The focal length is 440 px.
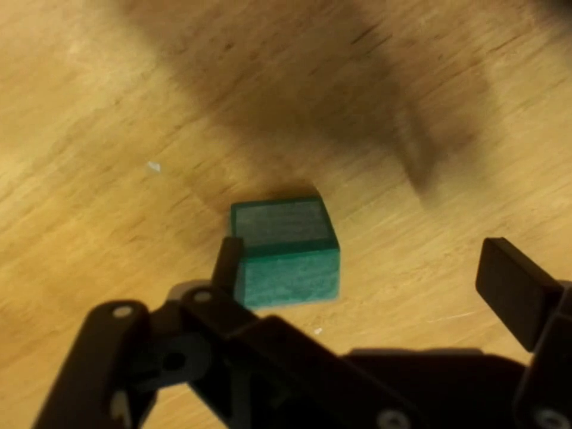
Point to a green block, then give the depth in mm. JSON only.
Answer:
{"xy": [289, 277], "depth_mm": 164}

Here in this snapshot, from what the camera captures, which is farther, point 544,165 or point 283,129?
point 544,165

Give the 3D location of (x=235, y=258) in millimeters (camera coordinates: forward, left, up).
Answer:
(137, 16, -14)

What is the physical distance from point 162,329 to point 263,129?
89 millimetres

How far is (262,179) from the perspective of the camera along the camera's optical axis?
182 millimetres

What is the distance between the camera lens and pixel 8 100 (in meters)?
0.151

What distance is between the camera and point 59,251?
0.623 ft

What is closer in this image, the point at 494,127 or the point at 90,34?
the point at 90,34

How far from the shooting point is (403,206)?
0.199 metres

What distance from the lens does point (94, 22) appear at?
14.1 cm

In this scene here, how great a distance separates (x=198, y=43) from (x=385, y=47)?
0.066 meters

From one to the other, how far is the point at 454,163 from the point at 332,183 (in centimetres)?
5.4

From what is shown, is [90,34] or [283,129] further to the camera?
[283,129]

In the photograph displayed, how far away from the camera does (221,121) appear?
6.50 inches

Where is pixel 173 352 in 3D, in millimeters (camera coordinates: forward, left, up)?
(112, 29, -35)

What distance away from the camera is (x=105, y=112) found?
0.158 meters

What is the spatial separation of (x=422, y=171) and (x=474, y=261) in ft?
0.221

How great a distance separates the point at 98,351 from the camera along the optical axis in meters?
0.092
